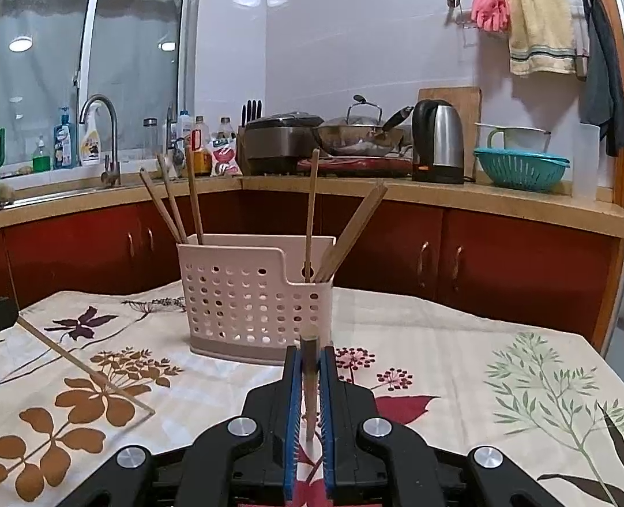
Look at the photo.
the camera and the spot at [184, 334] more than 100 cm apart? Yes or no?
No

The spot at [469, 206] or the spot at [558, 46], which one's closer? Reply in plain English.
Between the spot at [469, 206] and the spot at [558, 46], the nearer to the camera turns out to be the spot at [469, 206].

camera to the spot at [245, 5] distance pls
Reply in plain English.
The distance between the lens and the spot at [245, 5] is 164 cm.

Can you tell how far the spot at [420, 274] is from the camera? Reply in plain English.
The camera sees the spot at [420, 274] at a depth of 79 cm.

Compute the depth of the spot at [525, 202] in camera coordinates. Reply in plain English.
The range from the camera to the spot at [525, 202] is 59 cm.

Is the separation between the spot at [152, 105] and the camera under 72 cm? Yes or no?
No

